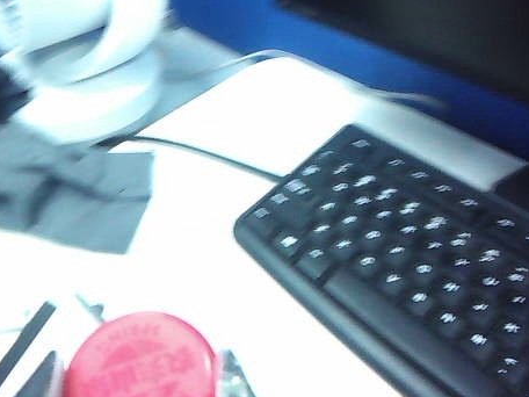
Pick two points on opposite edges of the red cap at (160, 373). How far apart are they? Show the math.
Real size: about 2.7 cm
Opposite edges: (66, 373), (216, 373)
Size in pixels = 216 - 66 = 150 px
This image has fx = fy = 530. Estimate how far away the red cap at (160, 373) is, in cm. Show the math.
Distance from the camera = focal length * real size / size in pixels = 530 * 2.7 / 150 = 9.5 cm
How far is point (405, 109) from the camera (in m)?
0.512
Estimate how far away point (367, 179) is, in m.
0.403
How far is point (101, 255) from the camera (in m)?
0.401
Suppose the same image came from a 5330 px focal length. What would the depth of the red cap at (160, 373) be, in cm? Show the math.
Distance from the camera = focal length * real size / size in pixels = 5330 * 2.7 / 150 = 95.9 cm
